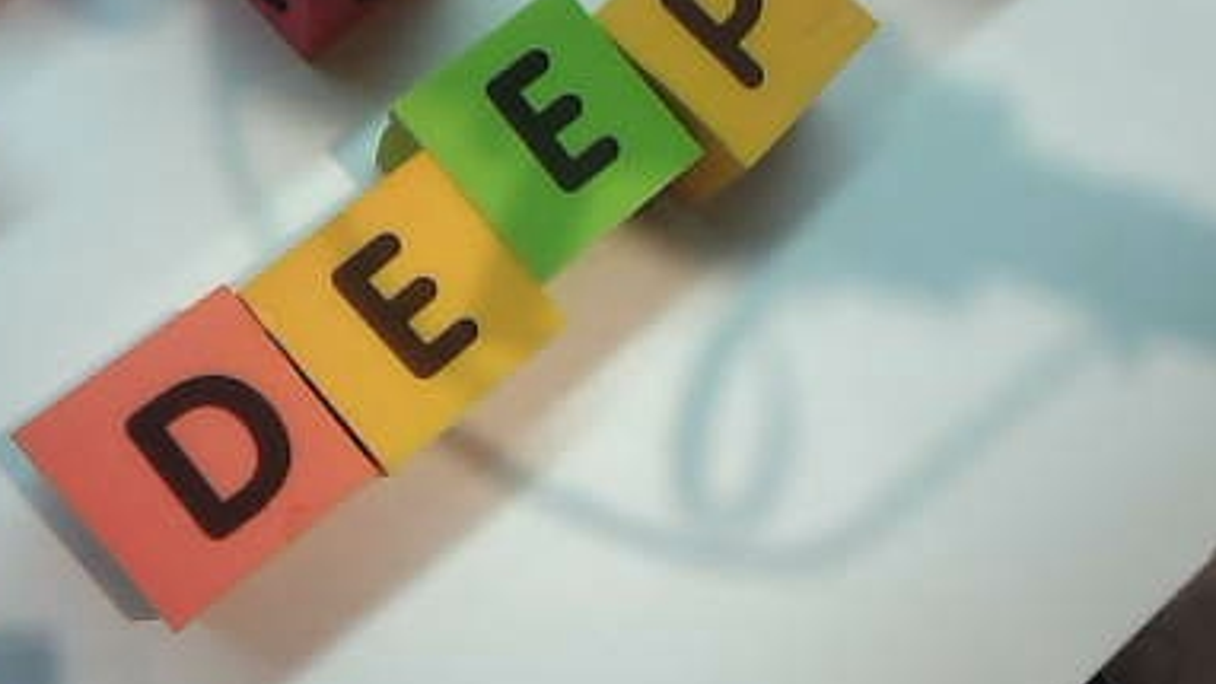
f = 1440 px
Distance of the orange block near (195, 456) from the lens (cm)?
29.0 cm
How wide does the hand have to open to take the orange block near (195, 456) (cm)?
4.9 cm
